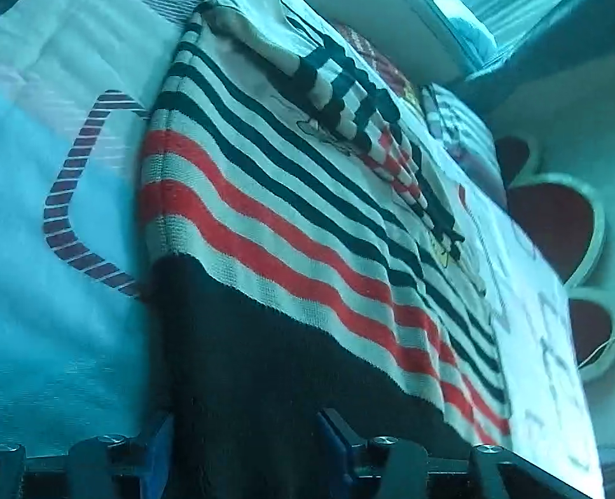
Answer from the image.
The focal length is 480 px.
viewer distance to the spot at pixel x=102, y=74 = 0.2m
viewer distance to the spot at pixel x=489, y=77 = 2.3m
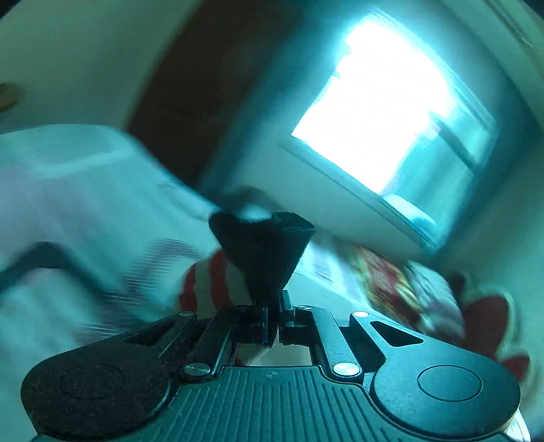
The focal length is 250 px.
viewer distance to the spot at pixel x=439, y=87 = 1.6m
viewer distance to the spot at pixel x=273, y=85 = 1.5m
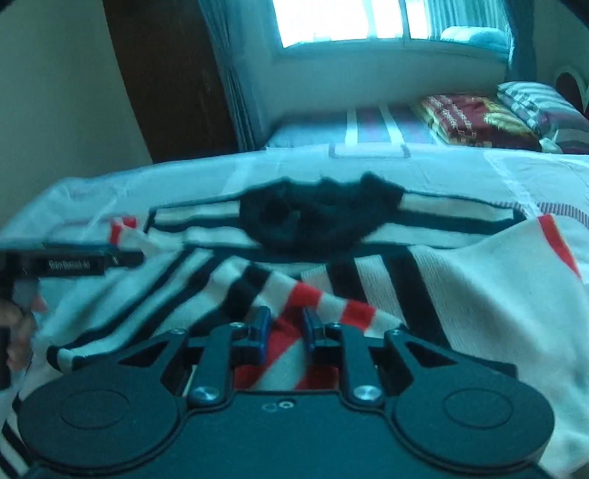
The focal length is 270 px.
viewer distance to the spot at pixel x=73, y=157 = 1.4m
viewer distance to the spot at pixel x=377, y=131 = 1.2m
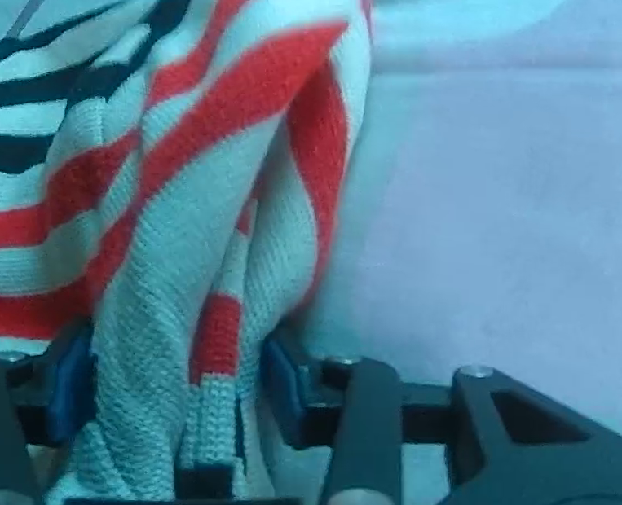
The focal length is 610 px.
viewer distance to the spot at pixel x=482, y=52 = 0.2m
viewer distance to the spot at pixel x=476, y=166 = 0.2m
